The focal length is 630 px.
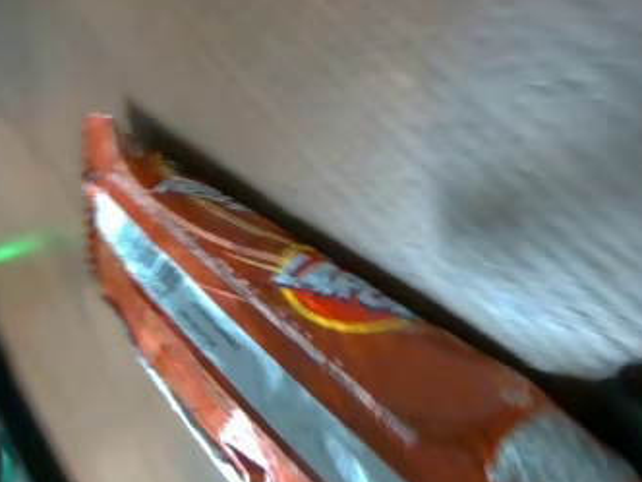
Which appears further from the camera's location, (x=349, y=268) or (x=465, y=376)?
(x=349, y=268)

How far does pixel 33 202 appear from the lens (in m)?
0.250

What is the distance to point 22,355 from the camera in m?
0.330

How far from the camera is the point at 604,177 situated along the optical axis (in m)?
0.083

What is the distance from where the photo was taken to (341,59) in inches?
4.33

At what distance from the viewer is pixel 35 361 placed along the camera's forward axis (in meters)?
0.313

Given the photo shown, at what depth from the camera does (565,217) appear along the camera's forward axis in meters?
0.089

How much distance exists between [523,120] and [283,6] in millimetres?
52

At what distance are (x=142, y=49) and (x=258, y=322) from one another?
80 millimetres

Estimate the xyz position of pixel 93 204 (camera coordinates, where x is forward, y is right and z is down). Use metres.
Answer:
(0.171, -0.063, -0.010)

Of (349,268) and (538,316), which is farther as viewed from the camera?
(349,268)

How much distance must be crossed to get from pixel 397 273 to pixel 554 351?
30 mm

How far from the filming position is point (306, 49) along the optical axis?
11.5 cm

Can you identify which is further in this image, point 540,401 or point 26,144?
point 26,144

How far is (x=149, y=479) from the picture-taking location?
0.783 feet

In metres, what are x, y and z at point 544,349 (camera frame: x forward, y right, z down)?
(0.098, 0.034, 0.016)

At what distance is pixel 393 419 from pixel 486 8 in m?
0.064
